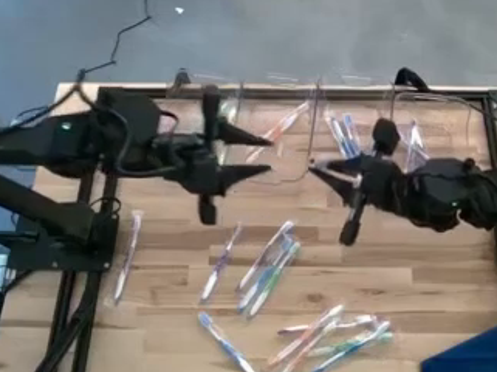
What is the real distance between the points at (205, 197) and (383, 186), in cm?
23.5
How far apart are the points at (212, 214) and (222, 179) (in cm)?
4.9
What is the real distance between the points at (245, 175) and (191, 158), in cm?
10.7
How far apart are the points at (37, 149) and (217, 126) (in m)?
0.217
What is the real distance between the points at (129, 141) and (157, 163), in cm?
7.9
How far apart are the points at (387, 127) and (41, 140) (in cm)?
45.1
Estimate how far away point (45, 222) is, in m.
0.864
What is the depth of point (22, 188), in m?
0.813
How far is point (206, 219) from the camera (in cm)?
65.4
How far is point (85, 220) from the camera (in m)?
0.921
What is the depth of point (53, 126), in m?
0.604
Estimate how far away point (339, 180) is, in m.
0.702
